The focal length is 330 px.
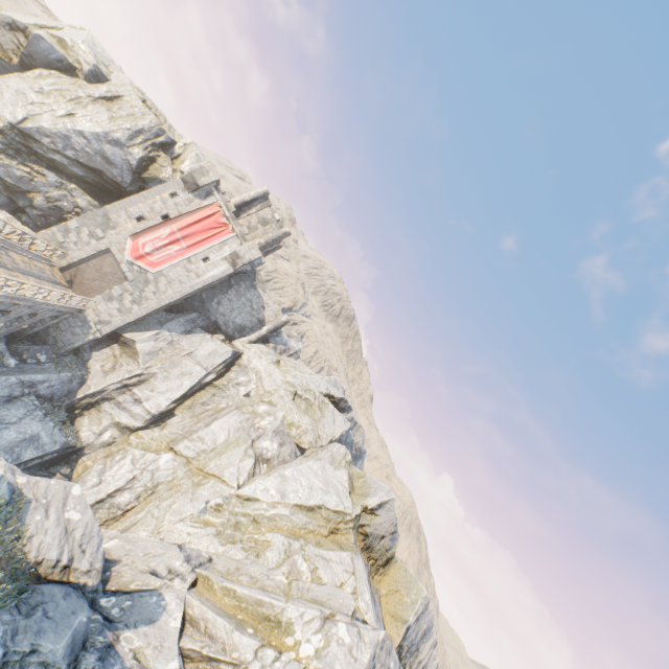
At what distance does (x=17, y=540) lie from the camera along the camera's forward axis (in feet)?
32.9

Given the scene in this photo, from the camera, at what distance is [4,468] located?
10.7 m

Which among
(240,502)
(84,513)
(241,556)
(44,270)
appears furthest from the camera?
(44,270)

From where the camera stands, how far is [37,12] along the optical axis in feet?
187

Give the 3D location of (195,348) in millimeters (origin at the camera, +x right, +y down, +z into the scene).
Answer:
(-12377, 1261, 29891)

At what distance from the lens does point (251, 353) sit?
105 ft

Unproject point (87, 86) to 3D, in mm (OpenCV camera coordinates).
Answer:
(-21733, -21825, 29406)

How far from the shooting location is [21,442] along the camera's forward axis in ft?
66.2

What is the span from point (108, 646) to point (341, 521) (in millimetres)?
13825

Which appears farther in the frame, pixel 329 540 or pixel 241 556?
pixel 329 540

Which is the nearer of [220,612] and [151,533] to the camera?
[220,612]

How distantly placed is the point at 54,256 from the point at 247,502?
2337cm

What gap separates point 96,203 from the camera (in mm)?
28328

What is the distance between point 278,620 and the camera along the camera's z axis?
12.7 m

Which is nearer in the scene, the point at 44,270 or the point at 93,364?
the point at 44,270

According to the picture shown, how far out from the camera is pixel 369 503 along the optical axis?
73.5 ft

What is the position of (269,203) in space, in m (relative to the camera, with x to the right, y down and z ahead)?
(-7.14, -14.34, 36.56)

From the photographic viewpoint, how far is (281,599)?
13.5 meters

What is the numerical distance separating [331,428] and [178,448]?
13.4 metres

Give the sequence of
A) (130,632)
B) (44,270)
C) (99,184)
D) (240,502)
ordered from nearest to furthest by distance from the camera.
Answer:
(130,632)
(240,502)
(44,270)
(99,184)

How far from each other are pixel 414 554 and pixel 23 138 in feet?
262

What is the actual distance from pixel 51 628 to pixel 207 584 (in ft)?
19.7

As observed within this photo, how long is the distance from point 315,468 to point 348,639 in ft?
34.7
